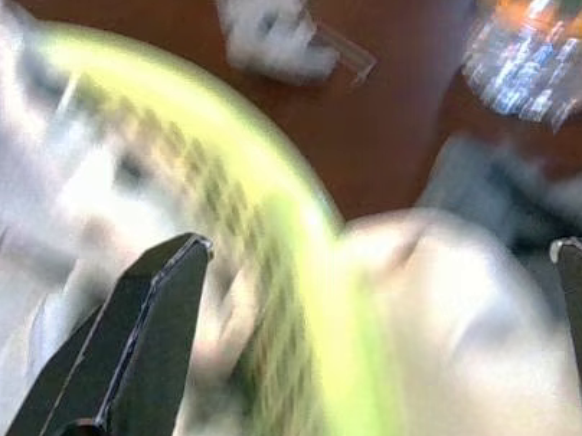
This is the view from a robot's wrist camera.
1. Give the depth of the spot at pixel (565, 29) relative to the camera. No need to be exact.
0.24 metres
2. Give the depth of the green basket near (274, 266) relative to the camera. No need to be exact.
0.16 metres
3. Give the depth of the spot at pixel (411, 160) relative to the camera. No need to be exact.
0.28 metres
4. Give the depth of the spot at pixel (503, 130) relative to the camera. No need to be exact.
0.28 metres
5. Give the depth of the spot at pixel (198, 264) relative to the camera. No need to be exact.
0.11 metres
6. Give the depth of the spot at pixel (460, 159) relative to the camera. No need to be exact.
0.23 metres
